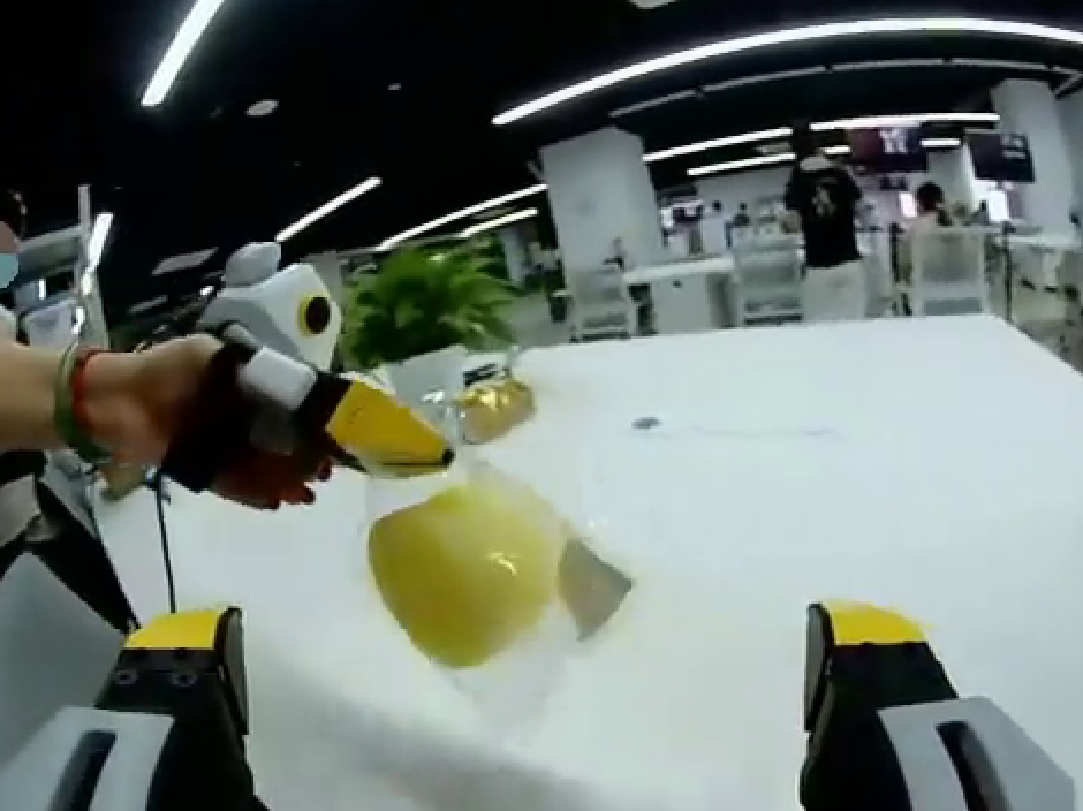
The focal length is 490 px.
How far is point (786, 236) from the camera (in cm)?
251.8
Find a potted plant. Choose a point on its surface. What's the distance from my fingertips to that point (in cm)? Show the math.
Where the fingertips would meet: at (564, 600), depth ~ 12.8 cm
Potted plant: at (432, 305), depth ~ 85.6 cm
Ahead = object depth - fingertip depth = 85.6 - 12.8 = 72.8 cm
Right of the fingertips ~ -17.7 cm
Down from the fingertips ~ -23.0 cm
Distance = sqrt(ahead**2 + right**2 + down**2) = sqrt(72.8**2 + (-17.7)**2 + (-23.0)**2) = 78.4 cm
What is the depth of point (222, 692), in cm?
7.0
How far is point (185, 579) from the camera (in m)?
0.483
